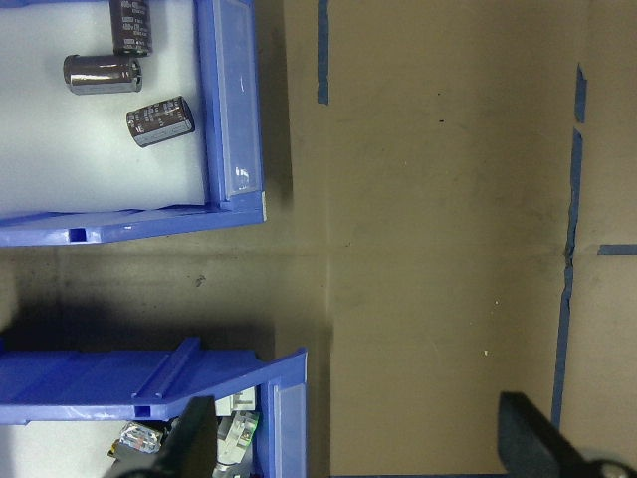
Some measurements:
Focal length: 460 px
more distant: the spot at pixel <603, 117> or the battery box at <228, 109> = The spot at pixel <603, 117>.
the spot at pixel <95, 456> z-depth = 41.8cm.
the spot at pixel <290, 132> depth from viewpoint = 40.6cm.
distance from the spot at pixel <603, 117> to the spot at pixel <312, 442> = 40.4cm.
Euclidean the battery box at <228, 109>–the spot at pixel <459, 194> = 21.6cm.
